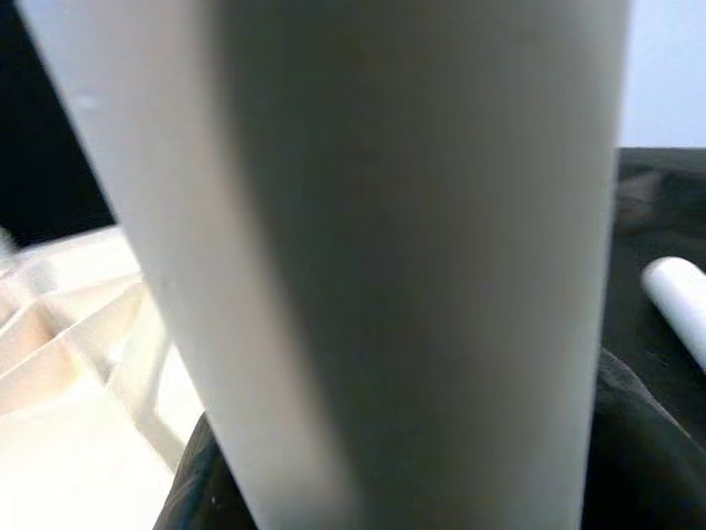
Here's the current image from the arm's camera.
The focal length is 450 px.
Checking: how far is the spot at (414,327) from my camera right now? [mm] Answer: 50 mm
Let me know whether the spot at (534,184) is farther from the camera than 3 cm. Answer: yes
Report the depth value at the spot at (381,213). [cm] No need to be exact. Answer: 5 cm
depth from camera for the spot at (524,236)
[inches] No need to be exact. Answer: 2 in
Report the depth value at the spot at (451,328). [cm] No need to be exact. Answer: 5 cm
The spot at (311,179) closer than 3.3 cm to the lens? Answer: no
